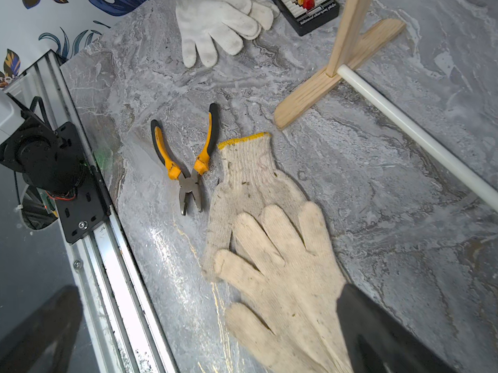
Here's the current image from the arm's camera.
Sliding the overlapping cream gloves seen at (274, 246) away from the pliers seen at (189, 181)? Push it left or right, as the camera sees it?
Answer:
right
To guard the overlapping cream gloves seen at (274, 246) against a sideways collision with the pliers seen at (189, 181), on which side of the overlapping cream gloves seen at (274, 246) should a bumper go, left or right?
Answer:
left
